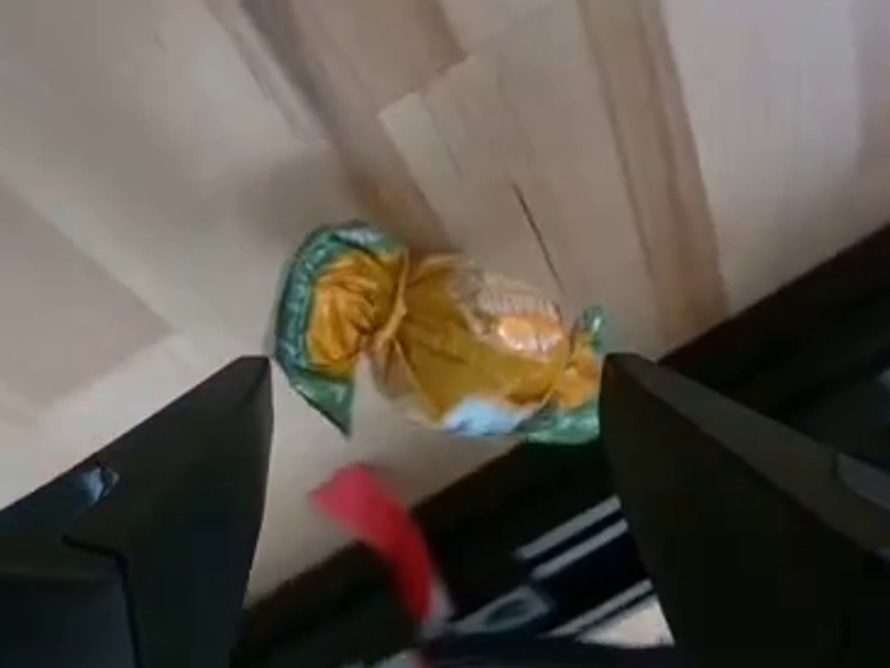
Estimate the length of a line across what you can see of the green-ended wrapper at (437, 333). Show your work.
Actual size ~ 2.6 cm
Endpoints: (433, 426), (442, 253)
Apparent size = sqrt((442 - 433)**2 + (426 - 253)**2) = 173 px
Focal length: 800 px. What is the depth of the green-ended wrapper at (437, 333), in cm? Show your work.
Depth = focal length * actual size / apparent size = 800 * 2.6 / 173 = 12.0 cm
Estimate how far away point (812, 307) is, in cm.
16.7
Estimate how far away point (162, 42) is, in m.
0.096
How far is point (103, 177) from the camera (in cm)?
10.5
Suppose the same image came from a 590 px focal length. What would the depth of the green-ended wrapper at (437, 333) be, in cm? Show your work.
Depth = focal length * actual size / apparent size = 590 * 2.6 / 173 = 8.9 cm
